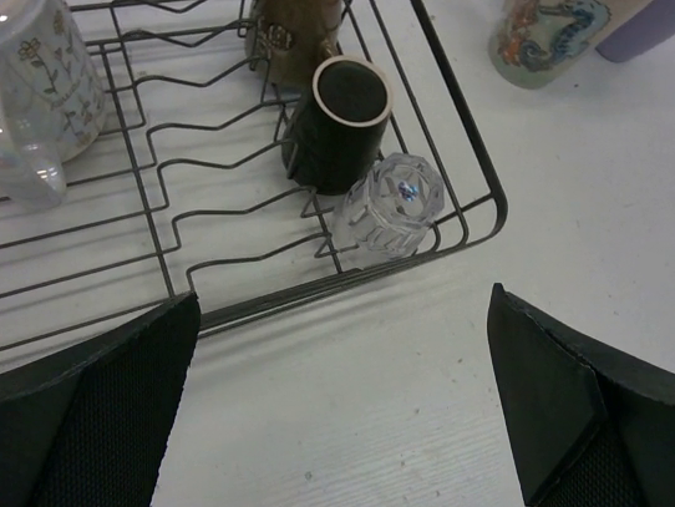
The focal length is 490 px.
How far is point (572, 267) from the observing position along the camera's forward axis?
15.80 inches

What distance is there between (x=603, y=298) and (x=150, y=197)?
1.214 ft

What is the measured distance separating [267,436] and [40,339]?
0.152 m

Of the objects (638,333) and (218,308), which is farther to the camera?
(638,333)

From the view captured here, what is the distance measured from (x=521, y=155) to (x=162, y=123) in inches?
11.75

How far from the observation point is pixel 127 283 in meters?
0.328

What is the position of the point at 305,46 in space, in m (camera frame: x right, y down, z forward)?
(-0.021, -0.138, 0.322)

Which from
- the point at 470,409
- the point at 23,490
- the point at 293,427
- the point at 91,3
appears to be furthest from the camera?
the point at 91,3

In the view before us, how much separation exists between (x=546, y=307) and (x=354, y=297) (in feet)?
0.527

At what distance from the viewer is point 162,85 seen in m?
0.373

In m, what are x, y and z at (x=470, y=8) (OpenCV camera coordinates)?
(0.129, -0.238, 0.458)

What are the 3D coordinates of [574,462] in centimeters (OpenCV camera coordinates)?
(4.5, 4.0, 8.9)

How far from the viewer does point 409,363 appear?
352mm

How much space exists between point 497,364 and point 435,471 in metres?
0.230

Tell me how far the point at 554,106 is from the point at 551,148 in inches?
1.88

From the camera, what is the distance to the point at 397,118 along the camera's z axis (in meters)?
0.407

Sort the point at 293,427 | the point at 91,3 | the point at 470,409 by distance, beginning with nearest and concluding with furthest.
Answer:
the point at 293,427
the point at 470,409
the point at 91,3

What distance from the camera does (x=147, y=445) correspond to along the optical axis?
0.118 meters

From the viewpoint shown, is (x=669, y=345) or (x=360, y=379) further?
(x=669, y=345)

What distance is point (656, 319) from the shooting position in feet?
1.330

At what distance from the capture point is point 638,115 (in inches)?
18.29

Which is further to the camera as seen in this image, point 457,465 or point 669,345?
point 669,345

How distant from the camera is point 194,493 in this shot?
0.304 metres
